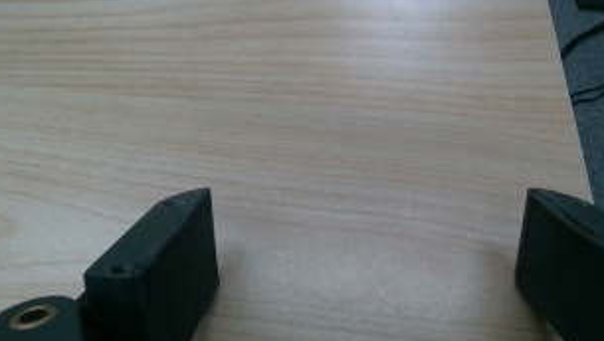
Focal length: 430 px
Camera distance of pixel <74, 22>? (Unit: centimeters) 16.0 centimeters
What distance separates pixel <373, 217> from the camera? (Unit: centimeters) 11.1 centimeters
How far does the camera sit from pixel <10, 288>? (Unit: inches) 4.2 inches
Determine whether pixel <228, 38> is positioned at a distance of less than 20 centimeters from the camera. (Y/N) Y
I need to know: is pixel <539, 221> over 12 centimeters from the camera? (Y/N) N
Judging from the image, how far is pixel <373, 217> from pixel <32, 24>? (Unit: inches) 5.5 inches
